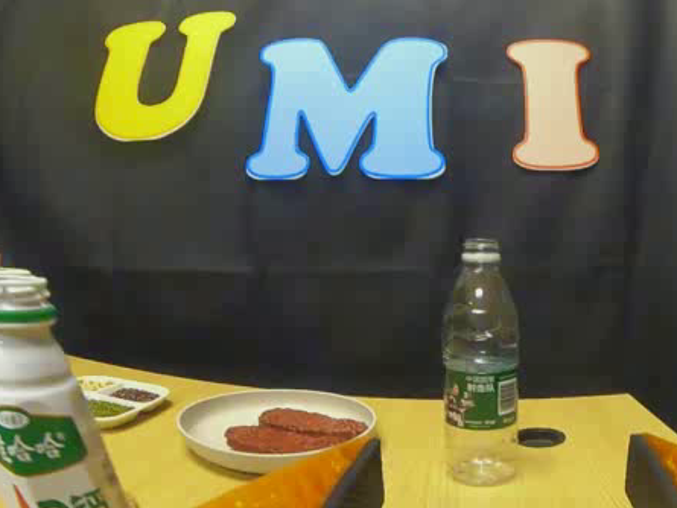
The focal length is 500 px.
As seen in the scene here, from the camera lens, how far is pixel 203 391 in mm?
596

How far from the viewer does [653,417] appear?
0.46 metres

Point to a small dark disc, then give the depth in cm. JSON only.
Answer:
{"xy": [540, 438], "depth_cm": 44.9}

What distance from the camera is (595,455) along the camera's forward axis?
38.8 centimetres

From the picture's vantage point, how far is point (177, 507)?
0.983 ft

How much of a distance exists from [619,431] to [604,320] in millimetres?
362

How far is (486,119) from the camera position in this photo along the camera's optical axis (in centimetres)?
80.4

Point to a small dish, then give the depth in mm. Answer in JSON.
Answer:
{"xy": [122, 396], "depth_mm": 541}

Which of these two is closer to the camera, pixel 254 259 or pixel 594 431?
pixel 594 431

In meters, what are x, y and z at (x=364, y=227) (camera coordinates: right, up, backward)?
(0.043, 0.052, -0.861)

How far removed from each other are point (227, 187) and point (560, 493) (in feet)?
2.64

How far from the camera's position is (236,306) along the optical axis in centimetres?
93.1

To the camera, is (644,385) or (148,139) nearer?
(644,385)

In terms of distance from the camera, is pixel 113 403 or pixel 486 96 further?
pixel 486 96

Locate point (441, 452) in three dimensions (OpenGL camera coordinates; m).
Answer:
(0.086, -0.218, -0.437)

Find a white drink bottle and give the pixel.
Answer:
[38, 428]

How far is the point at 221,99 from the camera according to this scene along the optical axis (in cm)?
94.7

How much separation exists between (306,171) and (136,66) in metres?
0.56

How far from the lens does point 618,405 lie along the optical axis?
0.52 m

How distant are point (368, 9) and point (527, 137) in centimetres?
42.4
